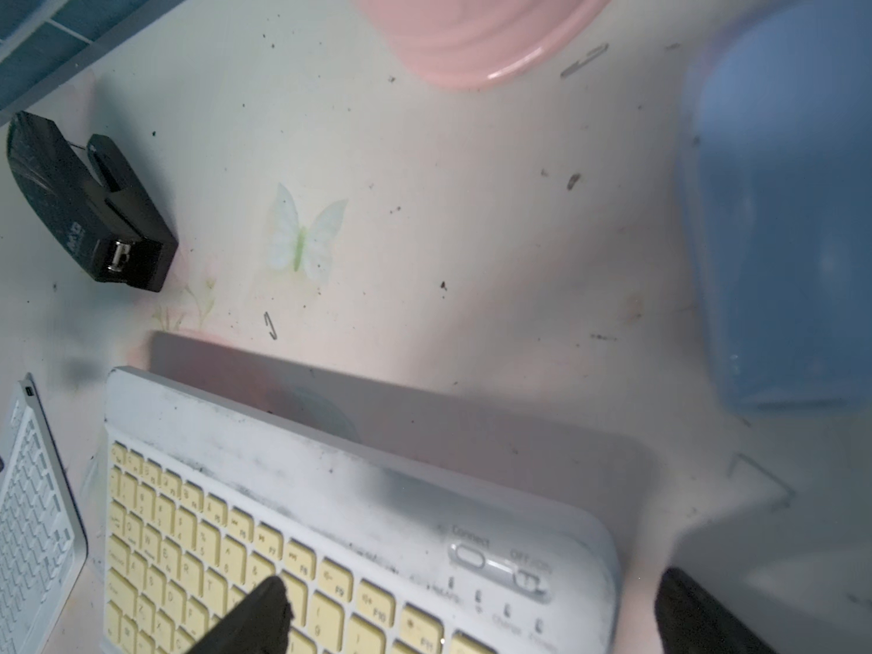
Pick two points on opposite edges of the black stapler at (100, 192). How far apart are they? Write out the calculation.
Physical size: about 5.1 cm
Edges: (49, 230), (131, 170)
Apparent size = sqrt((131 - 49)^2 + (230 - 170)^2) = 102 px
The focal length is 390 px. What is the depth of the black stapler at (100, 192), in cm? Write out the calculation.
Distance = focal length * physical size / apparent size = 390 * 5.1 / 102 = 19.5 cm
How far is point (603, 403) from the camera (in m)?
0.105
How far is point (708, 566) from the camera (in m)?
0.094
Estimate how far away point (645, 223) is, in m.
0.101
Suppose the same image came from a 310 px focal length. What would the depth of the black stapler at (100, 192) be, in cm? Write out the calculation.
Distance = focal length * physical size / apparent size = 310 * 5.1 / 102 = 15.5 cm
